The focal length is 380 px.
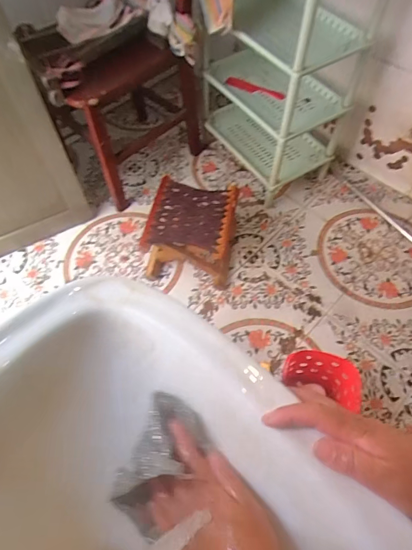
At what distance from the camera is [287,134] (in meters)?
1.09

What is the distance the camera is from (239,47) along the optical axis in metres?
1.27

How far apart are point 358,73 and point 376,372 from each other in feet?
3.02

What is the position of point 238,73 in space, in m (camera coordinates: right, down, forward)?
(0.110, -0.671, 1.259)

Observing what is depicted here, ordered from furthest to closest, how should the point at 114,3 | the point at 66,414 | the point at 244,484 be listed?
1. the point at 114,3
2. the point at 66,414
3. the point at 244,484

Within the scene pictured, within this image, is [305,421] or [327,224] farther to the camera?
[327,224]

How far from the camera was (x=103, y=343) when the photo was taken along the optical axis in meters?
0.40

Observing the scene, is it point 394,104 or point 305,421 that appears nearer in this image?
point 305,421

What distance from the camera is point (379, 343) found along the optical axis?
3.561ft

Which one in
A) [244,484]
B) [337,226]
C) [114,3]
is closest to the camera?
[244,484]

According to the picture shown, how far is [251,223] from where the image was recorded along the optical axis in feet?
4.29

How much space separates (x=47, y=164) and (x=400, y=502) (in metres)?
1.07

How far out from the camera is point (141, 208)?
1.32 m

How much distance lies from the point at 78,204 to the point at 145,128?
47.0 cm

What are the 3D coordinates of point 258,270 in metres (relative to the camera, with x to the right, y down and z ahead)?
(0.167, -0.013, 1.208)

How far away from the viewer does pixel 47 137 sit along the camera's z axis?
99.3 cm

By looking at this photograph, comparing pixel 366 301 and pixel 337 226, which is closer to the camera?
pixel 366 301

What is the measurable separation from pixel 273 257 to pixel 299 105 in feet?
1.55

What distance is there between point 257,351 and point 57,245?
0.73 meters

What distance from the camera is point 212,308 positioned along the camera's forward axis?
1.15m

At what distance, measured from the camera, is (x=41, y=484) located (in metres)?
0.36

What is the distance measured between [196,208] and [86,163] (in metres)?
0.57

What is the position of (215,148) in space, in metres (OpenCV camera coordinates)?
(0.036, -0.489, 1.464)
